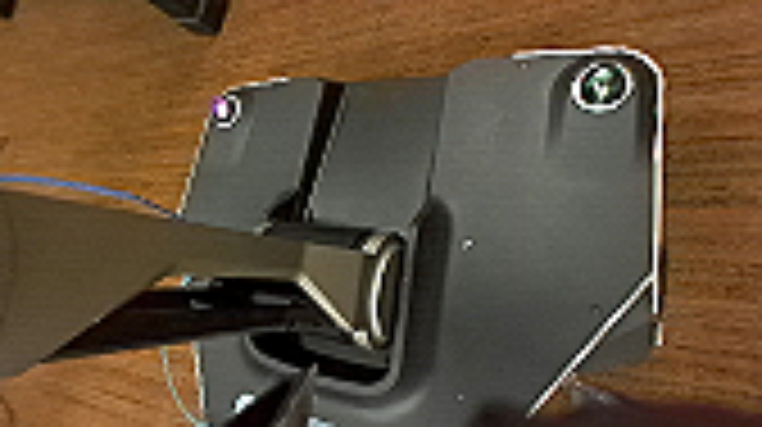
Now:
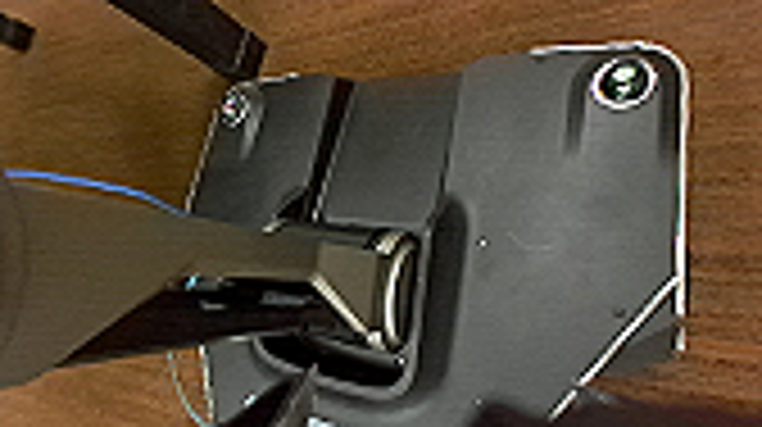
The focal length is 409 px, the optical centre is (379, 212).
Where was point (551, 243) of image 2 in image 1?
[532, 242]
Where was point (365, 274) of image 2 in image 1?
[350, 274]
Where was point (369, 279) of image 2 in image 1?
[355, 279]
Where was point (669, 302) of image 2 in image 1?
[646, 297]
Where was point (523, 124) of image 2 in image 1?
[507, 128]
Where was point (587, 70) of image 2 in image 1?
[568, 74]
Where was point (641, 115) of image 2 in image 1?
[619, 120]
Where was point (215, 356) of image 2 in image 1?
[206, 354]
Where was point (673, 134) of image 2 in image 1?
[647, 137]
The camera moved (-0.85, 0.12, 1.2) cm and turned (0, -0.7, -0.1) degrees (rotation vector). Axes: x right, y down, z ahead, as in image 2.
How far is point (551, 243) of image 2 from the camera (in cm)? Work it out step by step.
In image 1: (532, 242)
Lens distortion: small
Corrected for the turn = (532, 242) rotated by (0, 0.7, 0.1) degrees = (538, 242)
Disparity in x = 538 - 551 = -13 px
Pixels from centre = 538 - 379 = 159 px
Depth = (focal length × move right - pixels from centre × move ahead) / disparity = (409 × (-0.85) - 159 × 1.2) / (-13) = (-347.65 - 190.8) / (-13) = -538.45 / (-13) = 41.4 cm
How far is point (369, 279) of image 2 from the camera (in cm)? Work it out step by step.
In image 1: (355, 279)
Lens distortion: small
Corrected for the turn = (355, 279) rotated by (0, 0.7, 0.1) degrees = (360, 279)
Disparity in x = 360 - 369 = -9 px, too small to triangulate
Depth ≈ 36.0 cm
